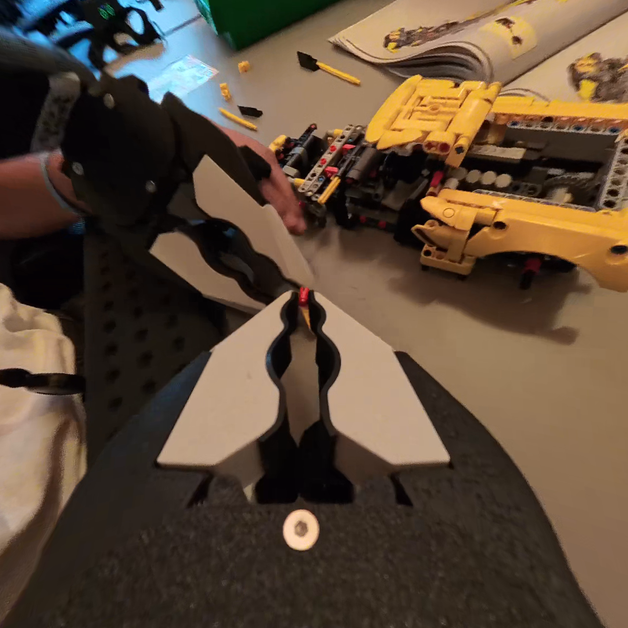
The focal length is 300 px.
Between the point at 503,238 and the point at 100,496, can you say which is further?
the point at 503,238

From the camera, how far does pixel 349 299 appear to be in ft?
0.678

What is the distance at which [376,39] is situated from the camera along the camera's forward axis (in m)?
0.377

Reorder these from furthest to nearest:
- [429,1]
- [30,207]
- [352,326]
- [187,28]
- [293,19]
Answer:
[187,28] > [293,19] > [429,1] > [30,207] > [352,326]

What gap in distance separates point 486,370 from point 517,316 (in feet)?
0.129

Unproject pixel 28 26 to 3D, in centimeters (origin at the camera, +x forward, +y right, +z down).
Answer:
(95.9, -91.4, -91.5)

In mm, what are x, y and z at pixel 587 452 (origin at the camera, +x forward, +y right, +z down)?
(137, 125, 64)

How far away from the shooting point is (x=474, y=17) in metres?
0.335

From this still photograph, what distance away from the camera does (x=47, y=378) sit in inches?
7.39

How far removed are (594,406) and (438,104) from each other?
0.183m

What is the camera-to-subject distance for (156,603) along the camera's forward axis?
0.040 meters

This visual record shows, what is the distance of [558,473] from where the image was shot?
13.5cm

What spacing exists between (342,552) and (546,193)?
9.00 inches

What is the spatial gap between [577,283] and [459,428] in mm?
166

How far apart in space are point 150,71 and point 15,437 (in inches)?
23.62

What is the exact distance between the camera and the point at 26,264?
1.141ft

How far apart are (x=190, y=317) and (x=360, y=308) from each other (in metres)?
0.118

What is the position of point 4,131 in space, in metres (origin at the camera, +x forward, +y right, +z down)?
(0.113, -0.119, -0.069)

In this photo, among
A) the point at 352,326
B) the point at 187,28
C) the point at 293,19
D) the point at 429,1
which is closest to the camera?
the point at 352,326

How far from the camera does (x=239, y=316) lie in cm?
22.0

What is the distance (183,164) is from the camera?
6.80 inches

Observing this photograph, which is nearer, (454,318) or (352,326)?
(352,326)

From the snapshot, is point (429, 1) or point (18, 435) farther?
point (429, 1)
